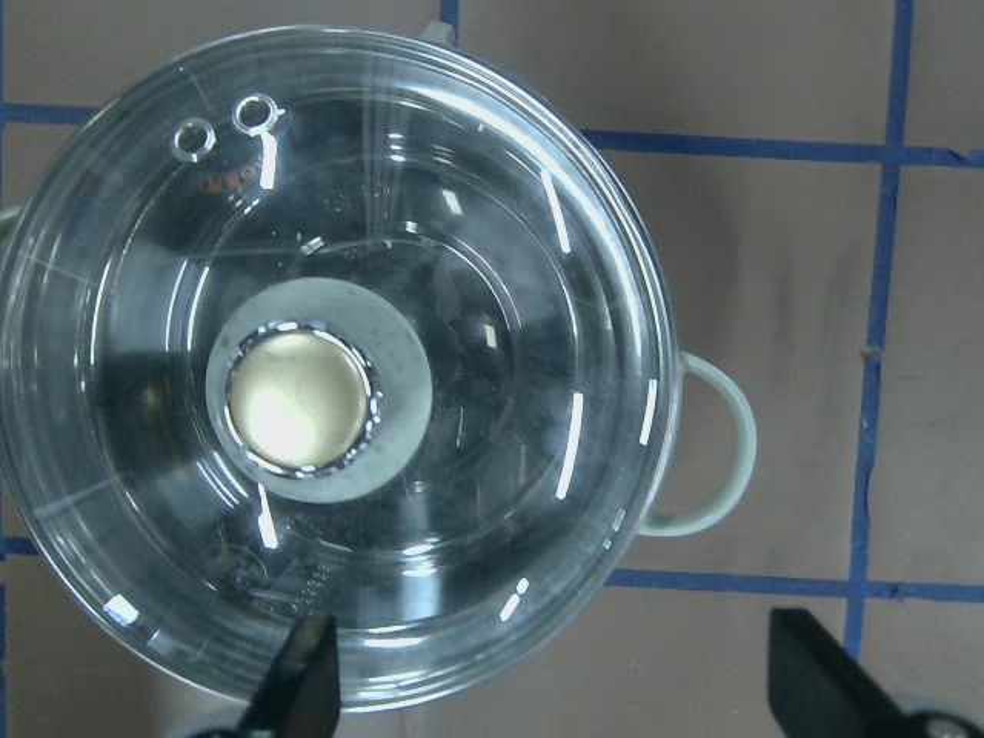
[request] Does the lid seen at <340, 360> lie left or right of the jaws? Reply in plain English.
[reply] To grasp the lid seen at <340, 360>, the jaws have to slide left.
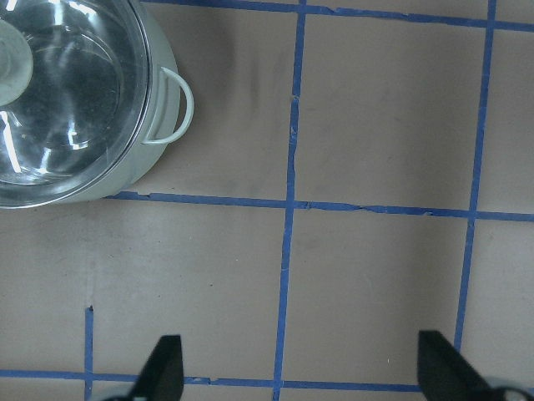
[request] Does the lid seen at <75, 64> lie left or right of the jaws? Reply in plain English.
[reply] To grasp the lid seen at <75, 64>, the jaws have to slide left.
